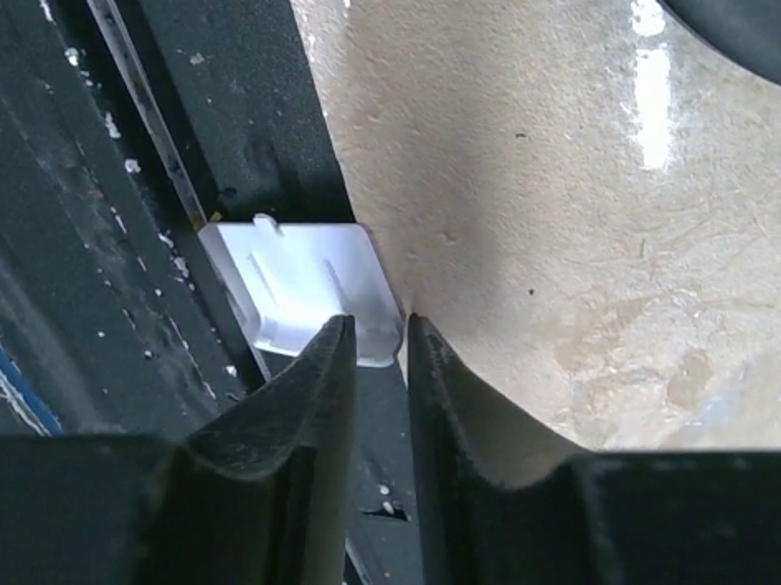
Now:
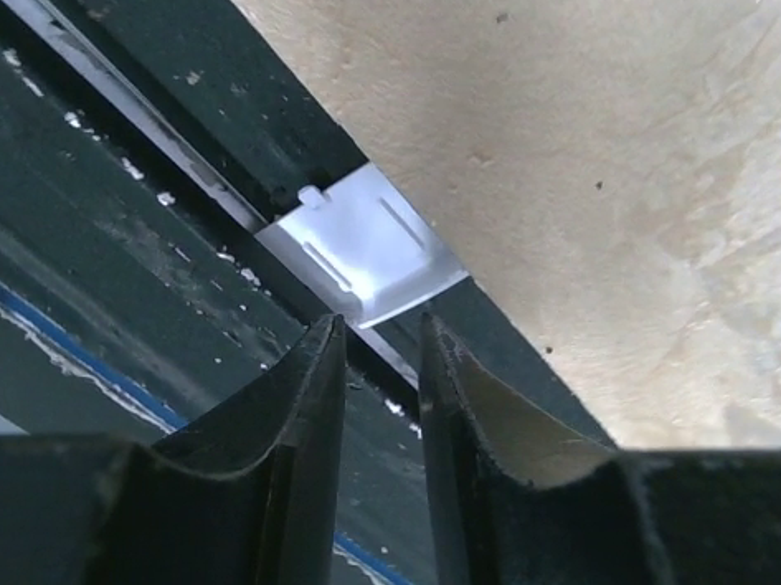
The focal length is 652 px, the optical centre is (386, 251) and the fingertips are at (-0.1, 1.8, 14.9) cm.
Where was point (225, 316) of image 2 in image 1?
[131, 294]
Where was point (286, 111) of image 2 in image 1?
[274, 125]
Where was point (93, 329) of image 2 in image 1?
out of view
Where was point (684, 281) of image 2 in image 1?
[559, 387]
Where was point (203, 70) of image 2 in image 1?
[211, 56]
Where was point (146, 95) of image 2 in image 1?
[139, 54]
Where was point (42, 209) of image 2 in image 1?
out of view
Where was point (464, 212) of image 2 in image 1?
[411, 275]
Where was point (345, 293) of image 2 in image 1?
[257, 309]
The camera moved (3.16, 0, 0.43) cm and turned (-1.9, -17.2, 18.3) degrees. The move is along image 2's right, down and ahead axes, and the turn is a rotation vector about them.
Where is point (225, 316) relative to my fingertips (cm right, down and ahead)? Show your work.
Match in image 1: (131, 294)
Lens distortion: small
Without the rotation = (131, 294) rotated by (1.9, 17.2, -18.3) degrees = (357, 313)
Disparity in x = 357 - 225 = 132 px
Pixels from centre = 357 - 386 = -29 px
Depth = (focal length · move right - pixels from centre · move ahead) / disparity = (652 · 3.16 - (-29) · 0.43) / 132 = (2060.32 - (-12.47)) / 132 = 2072.79 / 132 = 15.7 cm
Right of the camera = (x - centre x) · depth / focal length = (225 - 386) · 15.7 / 652 = -3.9 cm
Down from the camera = (y - centre y) · depth / focal length = (316 - 251) · 15.7 / 652 = 1.6 cm
From the fingertips = (right, down, depth) - fingertips = (-3.9, 1.6, 15.7) - (-0.1, 1.8, 14.9) = (-3.8, -0.2, 0.8) cm
Between the fingers? maybe
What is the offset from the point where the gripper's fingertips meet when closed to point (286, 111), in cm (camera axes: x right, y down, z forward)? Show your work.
Match in image 1: (274, 125)
Lens distortion: small
Without the rotation = (274, 125) rotated by (1.9, 17.2, -18.3) degrees = (431, 115)
Disparity in x = 431 - 286 = 145 px
Pixels from centre = 431 - 386 = 45 px
Depth = (focal length · move right - pixels from centre · move ahead) / disparity = (652 · 3.16 - 45 · 0.43) / 145 = (2060.32 - 19.35) / 145 = 2040.97 / 145 = 14.1 cm
Right of the camera = (x - centre x) · depth / focal length = (286 - 386) · 14.1 / 652 = -2.2 cm
Down from the camera = (y - centre y) · depth / focal length = (111 - 251) · 14.1 / 652 = -3.0 cm
From the fingertips = (right, down, depth) - fingertips = (-2.2, -3.0, 14.1) - (-0.1, 1.8, 14.9) = (-2.1, -4.8, -0.8) cm
Between the fingers? no
